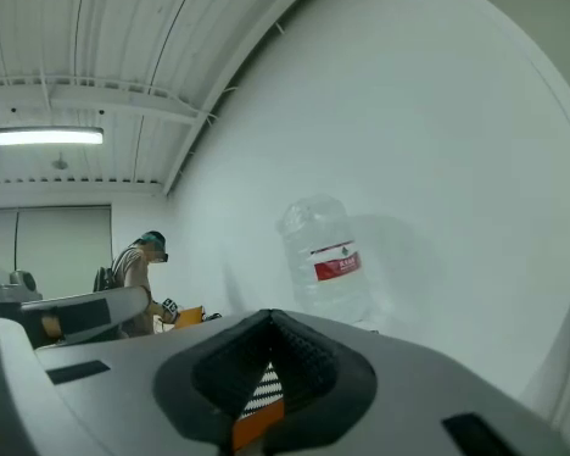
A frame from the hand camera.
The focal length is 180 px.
<question>What is the depth value of the surface at (423, 177) (centimetres)? Round it.</question>
<answer>57</answer>
<question>Which is more close to camera, the surface at (413, 111) or the surface at (129, 154)?</question>
<answer>surface at (413, 111)</answer>
<question>Please report the distance between the lens and the bottle at pixel (330, 257). Report lengths in centimetres. Round it.</question>
<answer>58</answer>
<question>Find how much deeper the surface at (175, 111) is than the surface at (436, 299) in this image. Report lengths in centimetres. Round it.</question>
<answer>90</answer>
